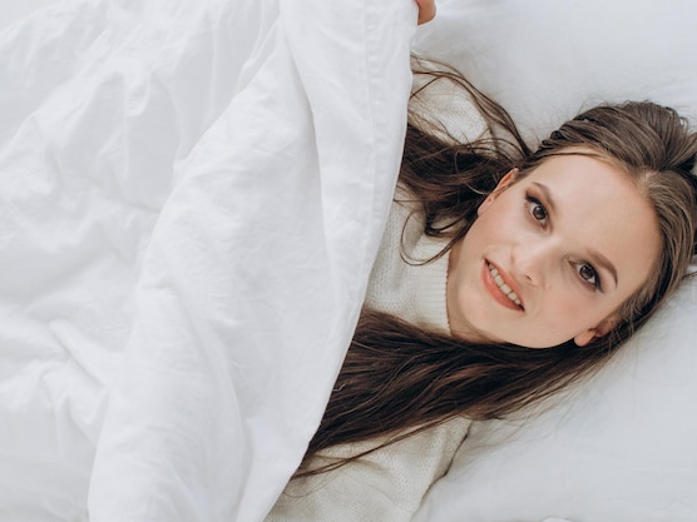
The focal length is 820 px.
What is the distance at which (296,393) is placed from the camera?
2.85 ft

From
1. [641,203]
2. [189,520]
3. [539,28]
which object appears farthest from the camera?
[539,28]

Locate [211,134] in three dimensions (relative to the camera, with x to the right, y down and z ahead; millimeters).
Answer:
(-153, -141, 912)

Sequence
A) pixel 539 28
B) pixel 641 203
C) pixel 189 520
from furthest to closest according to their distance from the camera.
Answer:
pixel 539 28, pixel 641 203, pixel 189 520

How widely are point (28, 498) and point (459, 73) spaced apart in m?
0.77

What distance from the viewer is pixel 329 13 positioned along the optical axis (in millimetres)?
926

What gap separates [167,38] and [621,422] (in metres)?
0.72

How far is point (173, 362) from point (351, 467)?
0.34m

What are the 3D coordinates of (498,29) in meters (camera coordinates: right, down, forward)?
(0.20, -0.32, 1.12)

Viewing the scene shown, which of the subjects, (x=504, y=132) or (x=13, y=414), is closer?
(x=13, y=414)

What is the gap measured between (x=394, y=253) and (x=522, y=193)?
0.65 ft

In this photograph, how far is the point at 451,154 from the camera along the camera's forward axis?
111cm

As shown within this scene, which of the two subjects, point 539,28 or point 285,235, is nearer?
point 285,235

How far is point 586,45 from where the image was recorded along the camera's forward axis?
3.54ft

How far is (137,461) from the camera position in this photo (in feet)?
2.53

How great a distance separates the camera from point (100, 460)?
0.78 m

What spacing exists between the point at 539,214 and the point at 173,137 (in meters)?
0.44

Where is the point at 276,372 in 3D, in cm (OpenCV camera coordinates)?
(-8, 12, 87)

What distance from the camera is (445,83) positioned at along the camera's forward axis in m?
1.14

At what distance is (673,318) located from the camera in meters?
0.99

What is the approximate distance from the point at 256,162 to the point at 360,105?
13cm

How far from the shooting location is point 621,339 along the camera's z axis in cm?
101
